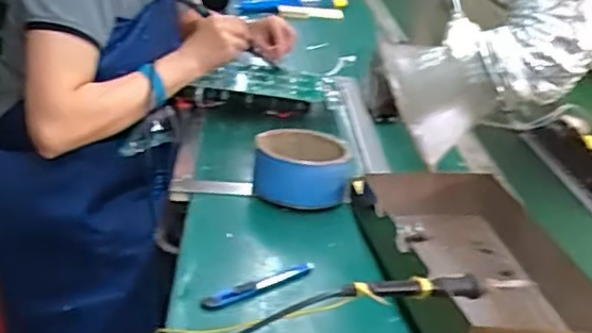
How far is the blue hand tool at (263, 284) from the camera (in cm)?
64.5
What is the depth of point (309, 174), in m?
0.792
